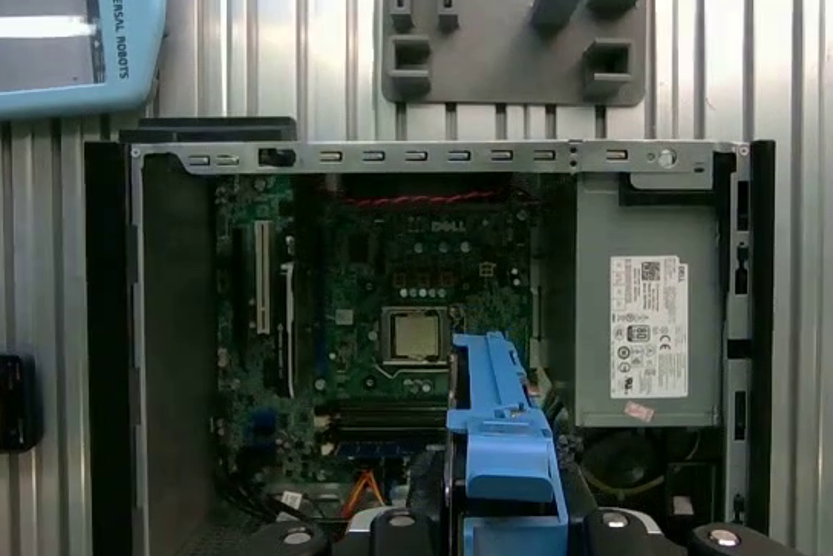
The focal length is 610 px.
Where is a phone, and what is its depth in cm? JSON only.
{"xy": [5, 425], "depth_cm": 47.3}
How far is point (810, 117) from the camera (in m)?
0.48
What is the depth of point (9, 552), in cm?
49.1
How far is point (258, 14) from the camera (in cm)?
47.9
